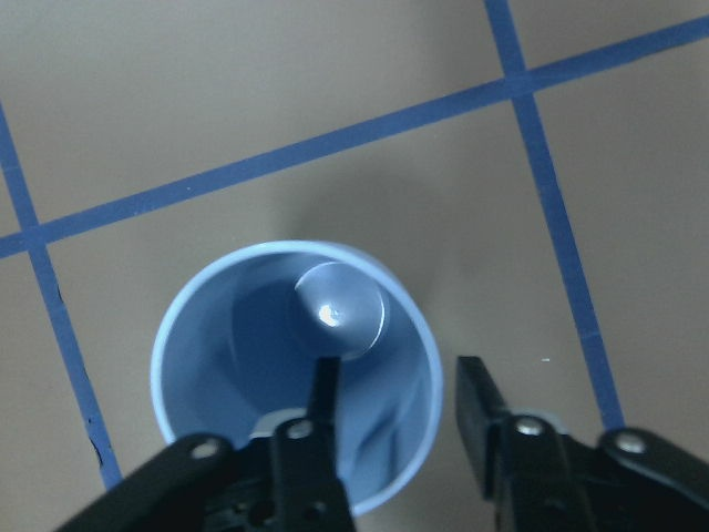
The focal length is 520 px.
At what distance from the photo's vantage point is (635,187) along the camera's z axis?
0.228 metres

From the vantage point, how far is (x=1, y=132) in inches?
9.60

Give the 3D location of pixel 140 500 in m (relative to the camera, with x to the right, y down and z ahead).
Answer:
(-0.040, 0.043, 0.093)

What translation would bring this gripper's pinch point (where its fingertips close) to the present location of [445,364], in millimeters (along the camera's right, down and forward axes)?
(27, 8, 81)

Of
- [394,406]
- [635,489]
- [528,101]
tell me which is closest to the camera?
[635,489]

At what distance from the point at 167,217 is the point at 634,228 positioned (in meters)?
0.212

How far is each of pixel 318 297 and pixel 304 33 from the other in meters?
0.119

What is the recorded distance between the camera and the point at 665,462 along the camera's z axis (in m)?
0.101

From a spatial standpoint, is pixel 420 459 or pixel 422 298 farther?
pixel 422 298

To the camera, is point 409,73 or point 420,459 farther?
point 409,73

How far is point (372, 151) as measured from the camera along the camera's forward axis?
0.234 metres

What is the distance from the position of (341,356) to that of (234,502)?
0.515ft

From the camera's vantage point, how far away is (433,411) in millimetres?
140

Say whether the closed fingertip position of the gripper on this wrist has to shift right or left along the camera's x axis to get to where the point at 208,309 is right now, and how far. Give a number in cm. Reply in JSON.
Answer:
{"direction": "left", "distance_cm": 6.2}

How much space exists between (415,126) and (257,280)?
98mm

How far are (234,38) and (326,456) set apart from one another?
0.655ft

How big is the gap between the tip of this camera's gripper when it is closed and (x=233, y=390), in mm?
61

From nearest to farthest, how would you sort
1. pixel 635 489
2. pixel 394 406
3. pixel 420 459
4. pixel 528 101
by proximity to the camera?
pixel 635 489
pixel 420 459
pixel 394 406
pixel 528 101

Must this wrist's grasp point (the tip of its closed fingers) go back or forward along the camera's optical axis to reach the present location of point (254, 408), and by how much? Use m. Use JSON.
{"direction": "forward", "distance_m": 0.027}

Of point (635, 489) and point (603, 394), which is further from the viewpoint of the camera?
point (603, 394)

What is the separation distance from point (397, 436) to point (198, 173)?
151 millimetres

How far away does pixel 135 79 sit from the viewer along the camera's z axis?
0.781 feet

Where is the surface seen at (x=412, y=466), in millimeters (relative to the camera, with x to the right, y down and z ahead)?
(13, 54, 139)

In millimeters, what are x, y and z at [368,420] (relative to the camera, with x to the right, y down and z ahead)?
(2, 55, 183)

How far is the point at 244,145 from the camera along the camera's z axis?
237 millimetres

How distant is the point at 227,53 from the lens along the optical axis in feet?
0.769

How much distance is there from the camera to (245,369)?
195mm
